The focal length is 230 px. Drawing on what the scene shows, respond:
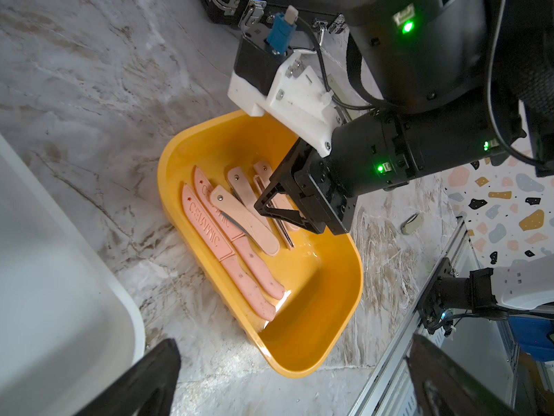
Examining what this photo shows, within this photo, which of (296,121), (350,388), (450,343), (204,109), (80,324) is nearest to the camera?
(296,121)

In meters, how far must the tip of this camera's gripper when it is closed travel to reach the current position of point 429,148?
0.134

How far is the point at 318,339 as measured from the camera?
0.247 meters

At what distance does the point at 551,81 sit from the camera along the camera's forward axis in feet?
0.302

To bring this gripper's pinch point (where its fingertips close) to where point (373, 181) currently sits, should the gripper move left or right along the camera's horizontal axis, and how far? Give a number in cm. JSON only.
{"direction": "right", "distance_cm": 6.5}

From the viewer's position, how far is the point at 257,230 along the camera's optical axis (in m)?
0.275

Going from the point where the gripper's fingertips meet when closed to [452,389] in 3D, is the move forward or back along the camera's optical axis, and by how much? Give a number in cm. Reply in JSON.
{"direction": "back", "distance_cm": 3.1}

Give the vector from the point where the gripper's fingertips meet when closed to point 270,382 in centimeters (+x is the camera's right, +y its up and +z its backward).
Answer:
(-1.4, -13.6, -17.2)

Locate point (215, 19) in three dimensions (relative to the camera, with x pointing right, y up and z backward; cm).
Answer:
(-7.6, 22.1, -30.8)

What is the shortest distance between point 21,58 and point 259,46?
0.202 meters

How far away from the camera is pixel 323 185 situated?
17.6 cm

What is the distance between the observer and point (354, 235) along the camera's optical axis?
1.286 feet

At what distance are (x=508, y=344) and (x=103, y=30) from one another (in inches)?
48.68

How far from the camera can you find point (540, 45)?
0.089m

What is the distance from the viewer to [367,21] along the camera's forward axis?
0.340 ft

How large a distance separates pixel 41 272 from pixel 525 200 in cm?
92.8

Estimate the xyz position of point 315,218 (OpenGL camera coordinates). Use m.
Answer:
(0.033, -0.009, -0.194)

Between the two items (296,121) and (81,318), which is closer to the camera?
(296,121)

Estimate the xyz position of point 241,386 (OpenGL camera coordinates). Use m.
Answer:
(-0.037, -0.179, -0.248)

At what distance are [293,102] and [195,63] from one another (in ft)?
0.609

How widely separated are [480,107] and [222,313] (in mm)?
265

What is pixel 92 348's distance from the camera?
19.3 centimetres

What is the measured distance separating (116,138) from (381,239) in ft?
1.384

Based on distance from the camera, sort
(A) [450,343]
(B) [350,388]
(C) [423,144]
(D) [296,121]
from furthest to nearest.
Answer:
(A) [450,343], (B) [350,388], (D) [296,121], (C) [423,144]

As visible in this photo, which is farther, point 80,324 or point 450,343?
point 450,343

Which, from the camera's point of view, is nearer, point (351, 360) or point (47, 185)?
point (47, 185)

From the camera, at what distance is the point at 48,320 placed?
185mm
